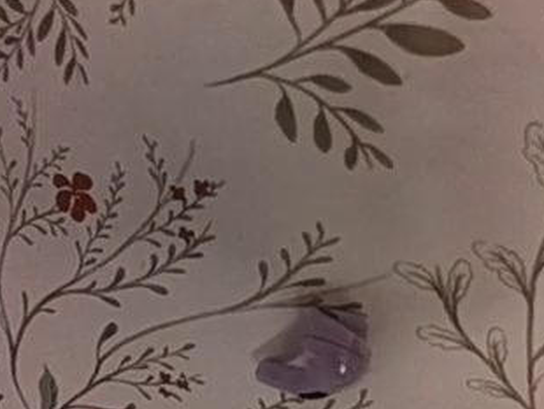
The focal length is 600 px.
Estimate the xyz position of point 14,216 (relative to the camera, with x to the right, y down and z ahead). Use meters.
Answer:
(-0.073, 0.004, 0.160)

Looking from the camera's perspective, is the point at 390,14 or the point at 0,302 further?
the point at 0,302

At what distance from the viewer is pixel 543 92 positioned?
0.095m

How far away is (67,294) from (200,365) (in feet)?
0.145

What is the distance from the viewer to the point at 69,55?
5.12 inches

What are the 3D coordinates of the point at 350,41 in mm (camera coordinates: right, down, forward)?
(14, -30, 105)

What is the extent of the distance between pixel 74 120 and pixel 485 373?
0.364 ft

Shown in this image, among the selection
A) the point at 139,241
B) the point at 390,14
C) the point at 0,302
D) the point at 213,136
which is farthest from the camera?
the point at 0,302

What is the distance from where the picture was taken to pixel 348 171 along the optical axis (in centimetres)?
11.6

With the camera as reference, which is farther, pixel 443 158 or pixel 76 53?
pixel 76 53

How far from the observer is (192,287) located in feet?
0.473

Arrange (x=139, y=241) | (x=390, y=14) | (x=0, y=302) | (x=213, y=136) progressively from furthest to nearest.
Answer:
(x=0, y=302), (x=139, y=241), (x=213, y=136), (x=390, y=14)

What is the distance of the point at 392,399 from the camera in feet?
0.447

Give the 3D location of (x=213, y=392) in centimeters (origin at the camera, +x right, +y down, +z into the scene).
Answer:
(-1.7, 5.1, 15.8)

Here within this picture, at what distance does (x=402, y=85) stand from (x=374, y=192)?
22 millimetres

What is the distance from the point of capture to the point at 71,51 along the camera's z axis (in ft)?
0.425

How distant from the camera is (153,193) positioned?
0.449 ft

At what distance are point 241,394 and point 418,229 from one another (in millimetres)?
71

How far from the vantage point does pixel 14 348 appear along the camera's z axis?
189 millimetres

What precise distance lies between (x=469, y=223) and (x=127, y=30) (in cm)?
8.1

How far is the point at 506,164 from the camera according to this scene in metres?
0.103
